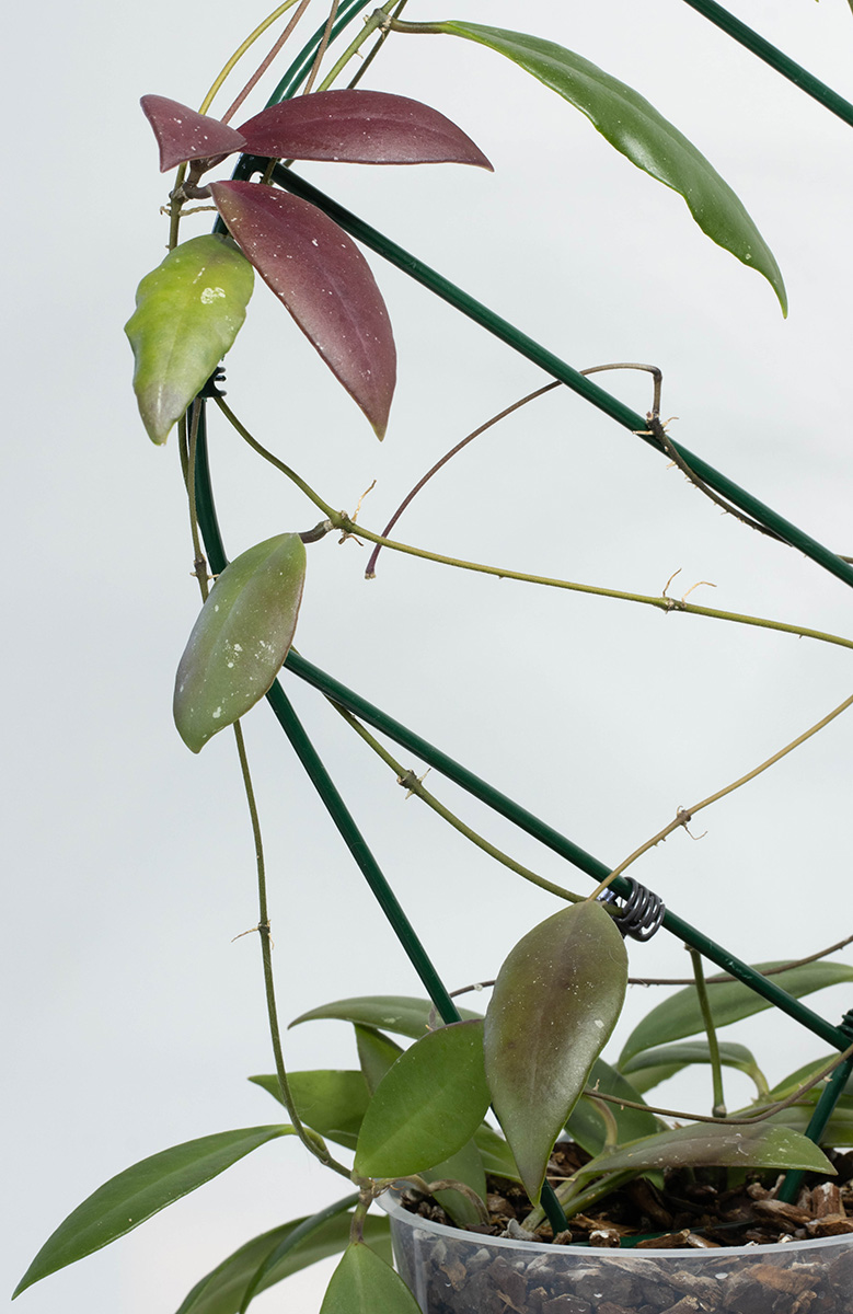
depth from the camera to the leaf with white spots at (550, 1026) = 38.4 centimetres
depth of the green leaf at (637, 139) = 39.1 centimetres
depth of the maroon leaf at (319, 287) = 35.1 centimetres
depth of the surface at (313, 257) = 35.6 centimetres
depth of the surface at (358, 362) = 34.2 centimetres
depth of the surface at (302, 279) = 35.0 centimetres
